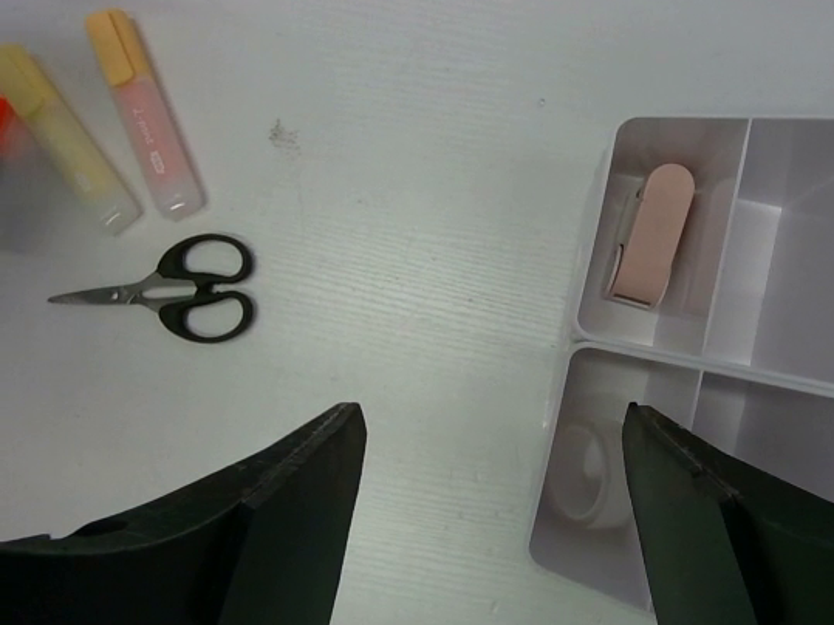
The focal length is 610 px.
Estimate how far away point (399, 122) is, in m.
0.33
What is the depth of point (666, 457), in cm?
11.1
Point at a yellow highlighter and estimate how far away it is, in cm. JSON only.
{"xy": [36, 102], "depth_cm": 32.2}
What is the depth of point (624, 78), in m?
0.32
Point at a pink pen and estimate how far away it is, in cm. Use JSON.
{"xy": [166, 169], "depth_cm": 32.3}
